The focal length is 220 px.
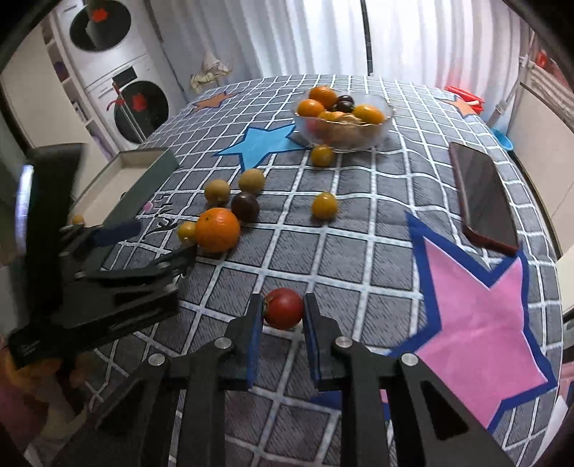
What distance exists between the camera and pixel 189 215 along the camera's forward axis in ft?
0.725

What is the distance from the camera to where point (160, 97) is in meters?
1.174

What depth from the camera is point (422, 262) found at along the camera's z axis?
0.475ft

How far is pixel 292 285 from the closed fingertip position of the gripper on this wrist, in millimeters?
31

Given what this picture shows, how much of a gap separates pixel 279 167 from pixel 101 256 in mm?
238

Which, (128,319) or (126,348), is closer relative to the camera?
(128,319)

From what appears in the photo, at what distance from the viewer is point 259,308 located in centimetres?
10.1

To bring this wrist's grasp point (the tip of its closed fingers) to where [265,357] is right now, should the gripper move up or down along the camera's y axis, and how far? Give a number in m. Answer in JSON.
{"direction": "down", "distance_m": 0.037}

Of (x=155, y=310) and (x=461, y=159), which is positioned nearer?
(x=155, y=310)

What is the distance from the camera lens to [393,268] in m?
0.149

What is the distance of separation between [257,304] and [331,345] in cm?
4.2

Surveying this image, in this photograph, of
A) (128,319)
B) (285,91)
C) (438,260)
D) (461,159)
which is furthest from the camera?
(285,91)

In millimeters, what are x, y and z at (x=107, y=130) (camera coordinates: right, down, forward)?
(-1097, -724, 929)

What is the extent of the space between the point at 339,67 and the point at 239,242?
1511mm

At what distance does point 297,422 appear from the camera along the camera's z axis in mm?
104

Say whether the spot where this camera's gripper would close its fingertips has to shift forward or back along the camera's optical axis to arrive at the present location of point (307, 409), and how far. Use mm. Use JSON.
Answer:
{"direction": "back", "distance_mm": 21}

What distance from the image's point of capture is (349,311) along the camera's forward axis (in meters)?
0.139

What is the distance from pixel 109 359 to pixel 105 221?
15.4 centimetres

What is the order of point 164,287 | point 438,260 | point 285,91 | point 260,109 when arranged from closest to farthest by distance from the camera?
point 164,287, point 438,260, point 260,109, point 285,91

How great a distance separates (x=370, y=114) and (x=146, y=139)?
19.59 inches

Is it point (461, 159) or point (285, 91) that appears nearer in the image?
point (461, 159)

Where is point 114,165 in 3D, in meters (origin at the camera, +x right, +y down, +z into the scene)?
(-0.346, -0.166, 0.339)

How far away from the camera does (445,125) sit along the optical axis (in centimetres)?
24.7

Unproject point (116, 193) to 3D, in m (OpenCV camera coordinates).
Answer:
(-0.293, -0.093, 0.304)

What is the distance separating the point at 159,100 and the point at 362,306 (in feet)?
5.865

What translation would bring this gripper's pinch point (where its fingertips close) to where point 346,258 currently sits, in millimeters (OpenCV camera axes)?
(48, -27, 32)

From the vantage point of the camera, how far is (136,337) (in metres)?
0.154
